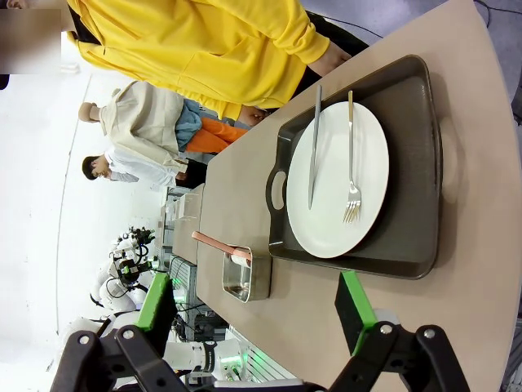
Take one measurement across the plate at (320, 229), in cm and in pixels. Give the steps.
Actual size ≈ 23.1 cm
Edges: (324, 257), (348, 117)
Size in the image = sqrt((348 - 324)^2 + (257 - 117)^2) = 142 px
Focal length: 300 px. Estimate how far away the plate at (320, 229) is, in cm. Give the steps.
Depth = focal length * actual size / size in the image = 300 * 23.1 / 142 = 48.8 cm
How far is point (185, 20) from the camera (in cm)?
53.6
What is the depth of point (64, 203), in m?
3.940
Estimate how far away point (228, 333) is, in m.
1.171
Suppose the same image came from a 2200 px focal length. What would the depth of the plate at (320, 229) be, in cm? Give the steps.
Depth = focal length * actual size / size in the image = 2200 * 23.1 / 142 = 357.9 cm
